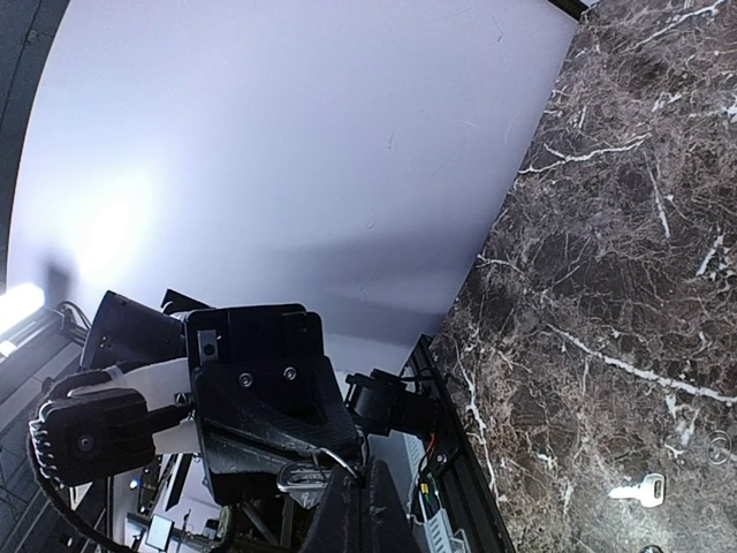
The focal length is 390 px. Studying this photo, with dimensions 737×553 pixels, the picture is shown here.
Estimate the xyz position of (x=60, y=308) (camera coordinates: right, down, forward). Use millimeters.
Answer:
(-645, 66, 688)

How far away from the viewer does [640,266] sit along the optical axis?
0.991 ft

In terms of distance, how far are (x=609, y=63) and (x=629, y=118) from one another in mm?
130

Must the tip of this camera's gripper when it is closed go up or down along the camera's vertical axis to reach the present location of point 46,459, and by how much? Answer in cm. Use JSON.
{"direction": "down", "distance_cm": 1.8}

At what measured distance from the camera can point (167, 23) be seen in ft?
1.801

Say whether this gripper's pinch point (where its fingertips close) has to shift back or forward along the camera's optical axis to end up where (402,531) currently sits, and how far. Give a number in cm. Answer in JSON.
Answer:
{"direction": "back", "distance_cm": 3.1}

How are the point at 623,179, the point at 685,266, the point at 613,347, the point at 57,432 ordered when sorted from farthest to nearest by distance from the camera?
the point at 623,179, the point at 613,347, the point at 685,266, the point at 57,432

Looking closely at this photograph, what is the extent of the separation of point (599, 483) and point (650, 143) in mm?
340

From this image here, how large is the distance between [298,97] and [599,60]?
488 mm

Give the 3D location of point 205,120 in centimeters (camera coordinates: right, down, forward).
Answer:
(-26.3, -27.2, 61.3)

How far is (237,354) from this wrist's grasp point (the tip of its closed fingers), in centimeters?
10.7

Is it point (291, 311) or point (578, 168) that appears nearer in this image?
point (291, 311)

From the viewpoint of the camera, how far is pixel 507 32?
593mm

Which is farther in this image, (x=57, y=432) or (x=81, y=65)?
(x=81, y=65)

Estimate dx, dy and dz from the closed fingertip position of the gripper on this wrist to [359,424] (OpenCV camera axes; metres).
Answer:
(0.003, 0.145, 0.412)

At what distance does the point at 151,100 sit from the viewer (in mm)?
591

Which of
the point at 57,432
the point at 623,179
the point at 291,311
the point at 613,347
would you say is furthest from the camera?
the point at 623,179

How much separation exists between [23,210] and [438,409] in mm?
900

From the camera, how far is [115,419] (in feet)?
0.444

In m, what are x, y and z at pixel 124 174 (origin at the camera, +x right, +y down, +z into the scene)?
(-0.431, -0.190, 0.627)

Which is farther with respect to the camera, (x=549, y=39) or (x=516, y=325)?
(x=549, y=39)

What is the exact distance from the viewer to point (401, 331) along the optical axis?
2.472 feet

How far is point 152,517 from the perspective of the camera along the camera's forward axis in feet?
8.767

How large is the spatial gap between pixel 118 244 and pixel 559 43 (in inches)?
36.80

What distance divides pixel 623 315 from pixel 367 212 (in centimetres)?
46.2

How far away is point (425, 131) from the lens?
643 mm

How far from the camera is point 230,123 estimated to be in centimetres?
61.9
